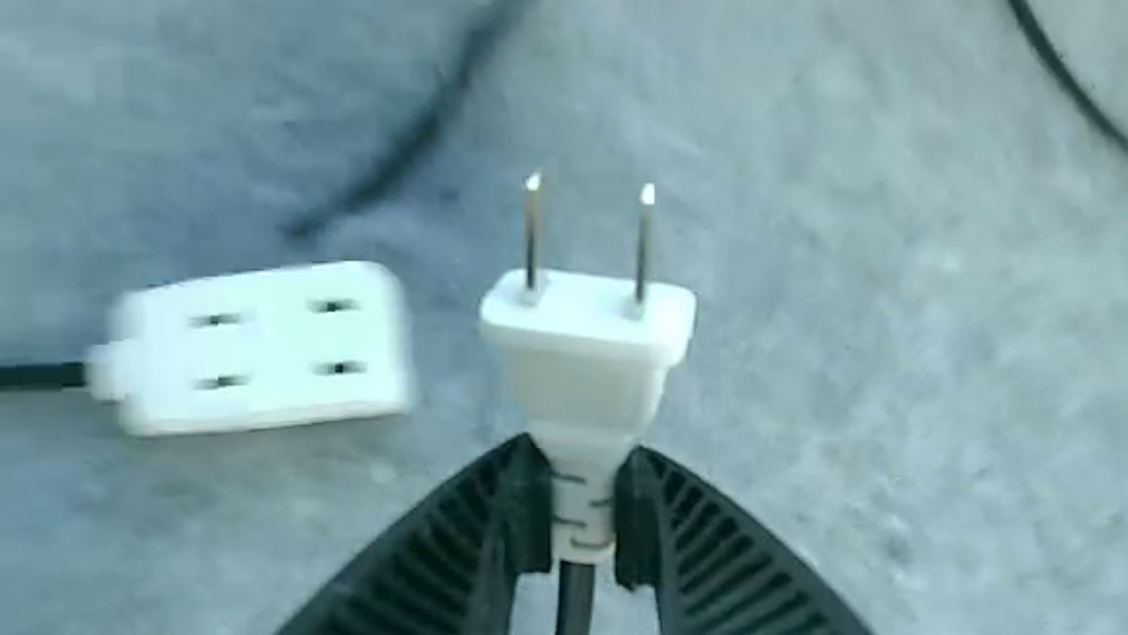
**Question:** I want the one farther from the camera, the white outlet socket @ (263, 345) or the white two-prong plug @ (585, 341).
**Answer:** white outlet socket

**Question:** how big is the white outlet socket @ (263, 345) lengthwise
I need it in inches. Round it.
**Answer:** 3

